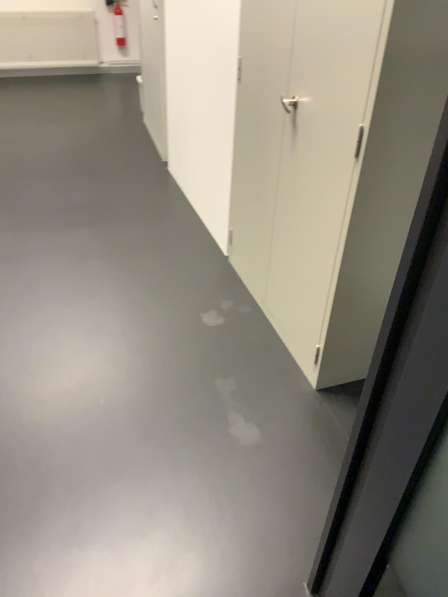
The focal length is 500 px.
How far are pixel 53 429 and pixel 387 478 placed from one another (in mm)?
1258

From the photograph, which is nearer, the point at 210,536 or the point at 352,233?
the point at 210,536

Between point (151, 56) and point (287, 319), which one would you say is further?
point (151, 56)

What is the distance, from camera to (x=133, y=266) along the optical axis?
2.61m

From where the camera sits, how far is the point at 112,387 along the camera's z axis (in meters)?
1.90

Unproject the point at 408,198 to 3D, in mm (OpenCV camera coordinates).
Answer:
(565, -286, 1522)

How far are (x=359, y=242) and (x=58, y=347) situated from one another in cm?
128

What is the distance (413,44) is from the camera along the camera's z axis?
49.8 inches

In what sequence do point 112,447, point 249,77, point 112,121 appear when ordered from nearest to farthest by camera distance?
point 112,447, point 249,77, point 112,121

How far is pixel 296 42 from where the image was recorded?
5.18ft

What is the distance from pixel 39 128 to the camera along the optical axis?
440 cm

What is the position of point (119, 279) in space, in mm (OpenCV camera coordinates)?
(-521, -61, 2500)

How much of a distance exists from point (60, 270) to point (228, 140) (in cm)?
107

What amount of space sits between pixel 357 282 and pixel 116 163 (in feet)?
8.54

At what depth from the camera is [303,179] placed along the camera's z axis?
170cm

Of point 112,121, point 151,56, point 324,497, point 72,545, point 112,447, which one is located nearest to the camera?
point 72,545

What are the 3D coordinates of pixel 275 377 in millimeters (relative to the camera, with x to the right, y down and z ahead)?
(206, 337, 1963)

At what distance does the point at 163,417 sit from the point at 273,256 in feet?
2.49

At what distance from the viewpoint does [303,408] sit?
185 cm

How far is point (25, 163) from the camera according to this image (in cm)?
372

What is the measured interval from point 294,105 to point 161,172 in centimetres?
211

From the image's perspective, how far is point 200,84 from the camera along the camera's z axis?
260 centimetres

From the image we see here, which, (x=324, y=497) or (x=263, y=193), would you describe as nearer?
(x=324, y=497)
